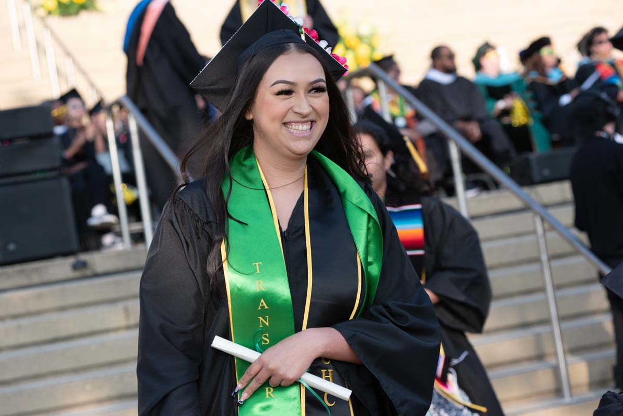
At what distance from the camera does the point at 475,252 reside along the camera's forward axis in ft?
25.3

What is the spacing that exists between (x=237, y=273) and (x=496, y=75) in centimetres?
1479

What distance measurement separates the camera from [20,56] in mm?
22098

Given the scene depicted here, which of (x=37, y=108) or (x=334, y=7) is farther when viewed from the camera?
(x=334, y=7)

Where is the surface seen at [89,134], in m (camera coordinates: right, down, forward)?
(-1.98, -0.66, 15.73)

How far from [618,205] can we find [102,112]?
768cm

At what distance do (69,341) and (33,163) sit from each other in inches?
69.6

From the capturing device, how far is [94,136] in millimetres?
16558

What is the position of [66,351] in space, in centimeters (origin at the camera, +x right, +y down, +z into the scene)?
(-145, 85, 1040)

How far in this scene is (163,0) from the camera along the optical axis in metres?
12.3

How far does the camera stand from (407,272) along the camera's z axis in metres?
4.87

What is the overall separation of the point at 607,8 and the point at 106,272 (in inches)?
720

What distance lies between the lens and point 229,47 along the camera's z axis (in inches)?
190

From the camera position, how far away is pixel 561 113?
14879 millimetres

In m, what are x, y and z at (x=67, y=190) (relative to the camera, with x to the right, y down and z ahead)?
(-1.66, -0.12, 12.02)

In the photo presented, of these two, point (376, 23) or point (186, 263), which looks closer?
point (186, 263)

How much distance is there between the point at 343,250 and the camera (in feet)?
15.3

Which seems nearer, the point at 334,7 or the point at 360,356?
the point at 360,356

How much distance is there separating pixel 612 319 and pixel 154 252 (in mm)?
6189

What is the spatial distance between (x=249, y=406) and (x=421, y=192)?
336 cm

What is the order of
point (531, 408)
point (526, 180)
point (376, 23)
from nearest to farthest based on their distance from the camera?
point (531, 408)
point (526, 180)
point (376, 23)

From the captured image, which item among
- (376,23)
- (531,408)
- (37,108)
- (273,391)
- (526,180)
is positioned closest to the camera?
(273,391)

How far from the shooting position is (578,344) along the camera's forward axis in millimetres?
11444
